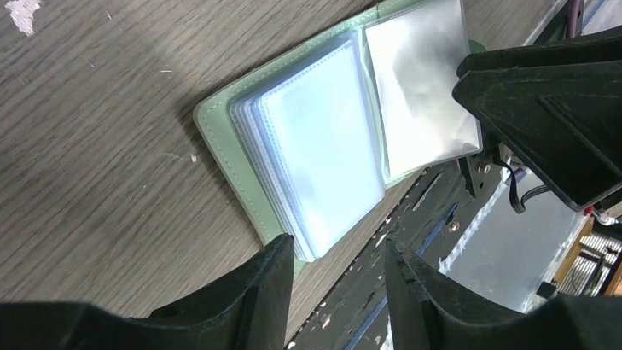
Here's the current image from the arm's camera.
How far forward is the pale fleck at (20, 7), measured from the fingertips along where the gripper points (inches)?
0.7 inches
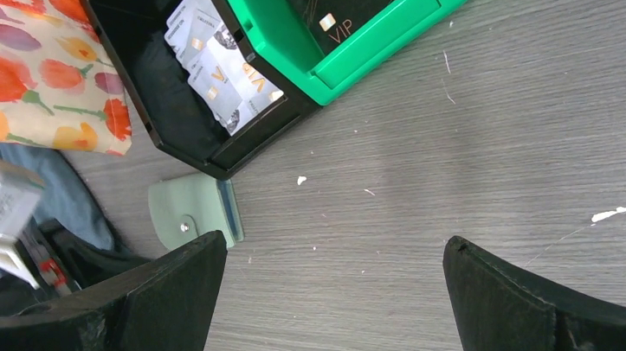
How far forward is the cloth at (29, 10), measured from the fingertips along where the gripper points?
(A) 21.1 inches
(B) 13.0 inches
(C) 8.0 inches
C
